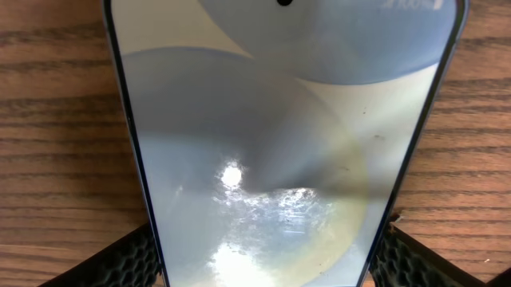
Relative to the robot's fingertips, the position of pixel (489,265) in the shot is lower.
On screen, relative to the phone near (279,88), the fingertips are lower.
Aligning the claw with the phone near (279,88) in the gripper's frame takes 7 millimeters to the right and 57 millimeters up.
